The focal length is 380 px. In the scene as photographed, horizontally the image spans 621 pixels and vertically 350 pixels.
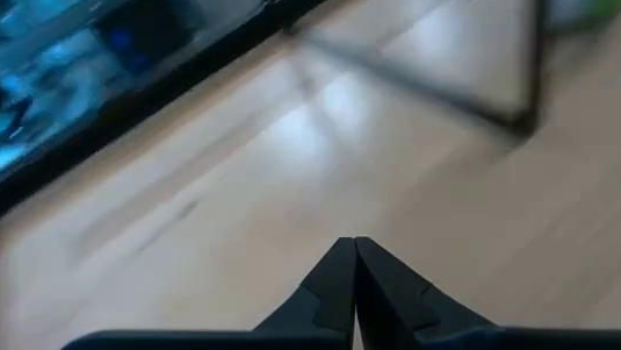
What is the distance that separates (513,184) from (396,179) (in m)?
0.04

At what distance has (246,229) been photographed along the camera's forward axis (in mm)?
160

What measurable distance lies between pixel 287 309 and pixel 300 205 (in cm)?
9.4

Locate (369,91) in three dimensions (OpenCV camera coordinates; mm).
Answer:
(30, -43, 194)

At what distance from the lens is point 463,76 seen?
0.573 feet

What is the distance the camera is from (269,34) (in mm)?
283

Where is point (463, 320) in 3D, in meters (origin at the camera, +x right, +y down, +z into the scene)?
(0.025, 0.024, 0.059)

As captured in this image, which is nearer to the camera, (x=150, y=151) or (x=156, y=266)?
(x=156, y=266)

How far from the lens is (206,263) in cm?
15.6

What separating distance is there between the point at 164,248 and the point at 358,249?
0.365ft

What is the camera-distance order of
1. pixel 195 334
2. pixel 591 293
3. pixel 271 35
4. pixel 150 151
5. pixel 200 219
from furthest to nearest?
pixel 271 35, pixel 150 151, pixel 200 219, pixel 591 293, pixel 195 334

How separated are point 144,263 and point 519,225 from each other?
0.15 metres

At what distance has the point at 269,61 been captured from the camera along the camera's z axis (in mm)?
258

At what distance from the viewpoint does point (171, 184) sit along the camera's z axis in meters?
0.20

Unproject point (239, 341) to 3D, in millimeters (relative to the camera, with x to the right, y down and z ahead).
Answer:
(-7, 15, 34)

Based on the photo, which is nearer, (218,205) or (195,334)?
(195,334)

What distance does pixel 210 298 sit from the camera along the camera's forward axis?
0.468ft

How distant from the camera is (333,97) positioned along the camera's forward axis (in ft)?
0.67

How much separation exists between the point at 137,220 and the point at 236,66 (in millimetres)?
131

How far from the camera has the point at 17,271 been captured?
0.663ft

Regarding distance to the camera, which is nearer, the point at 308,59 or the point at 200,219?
the point at 200,219

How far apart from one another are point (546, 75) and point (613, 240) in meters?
0.08

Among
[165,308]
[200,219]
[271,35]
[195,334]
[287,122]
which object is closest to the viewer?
[195,334]
